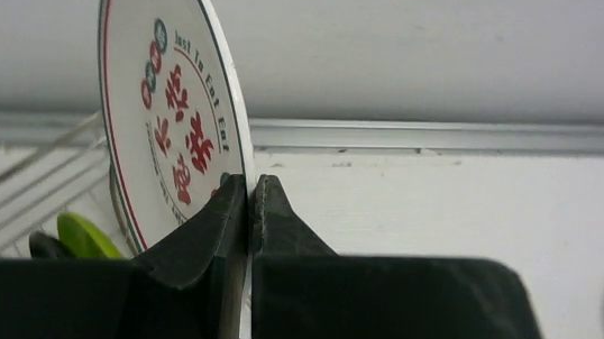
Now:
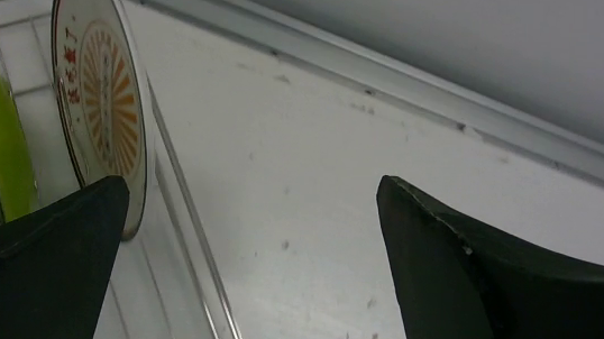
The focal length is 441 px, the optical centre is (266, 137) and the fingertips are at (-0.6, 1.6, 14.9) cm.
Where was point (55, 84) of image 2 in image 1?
[125, 227]
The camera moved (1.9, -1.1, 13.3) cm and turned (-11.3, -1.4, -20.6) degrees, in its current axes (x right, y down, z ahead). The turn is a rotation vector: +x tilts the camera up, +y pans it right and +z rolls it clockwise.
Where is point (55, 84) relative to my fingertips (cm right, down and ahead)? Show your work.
Match in image 1: (125, 227)
Lens distortion: small
Corrected for the turn = (125, 227) rotated by (11.3, 1.4, 20.6) degrees = (131, 88)
Parallax in x = 131 − 55 = 76 px
Pixels from centre = 131 − 266 = -135 px
Depth = (focal length × move right − pixels from centre × move ahead) / parallax = (441 × 1.9 − (-135) × 13.3) / 76 = (837.9 − (-1795.5)) / 76 = 2633.4 / 76 = 34.6 cm
Right of the camera ≈ -16.8 cm
Down from the camera ≈ -4.2 cm
Offset = (right, down, depth) − fingertips = (-16.8, -4.2, 34.6) − (-0.6, 1.6, 14.9) = (-16.2, -5.8, 19.7) cm
Is that point where the fingertips would close? no
